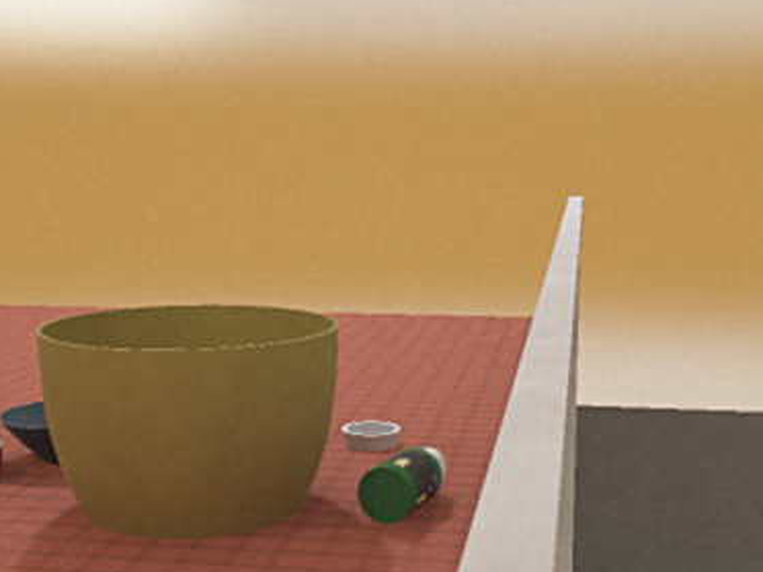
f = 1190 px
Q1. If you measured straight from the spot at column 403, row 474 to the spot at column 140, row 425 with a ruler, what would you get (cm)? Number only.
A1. 20.0

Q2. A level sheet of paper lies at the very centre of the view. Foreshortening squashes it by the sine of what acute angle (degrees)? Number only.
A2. 7

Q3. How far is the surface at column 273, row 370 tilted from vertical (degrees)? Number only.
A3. 1

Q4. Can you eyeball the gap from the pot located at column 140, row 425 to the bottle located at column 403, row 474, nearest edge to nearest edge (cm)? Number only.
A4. 3.8

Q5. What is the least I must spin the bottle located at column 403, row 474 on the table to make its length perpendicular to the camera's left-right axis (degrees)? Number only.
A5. 24

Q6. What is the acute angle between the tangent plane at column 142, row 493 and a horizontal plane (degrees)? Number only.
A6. 72

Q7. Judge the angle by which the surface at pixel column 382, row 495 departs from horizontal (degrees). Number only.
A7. 90

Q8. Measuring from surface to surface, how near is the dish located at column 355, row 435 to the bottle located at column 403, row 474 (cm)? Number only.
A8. 12.8

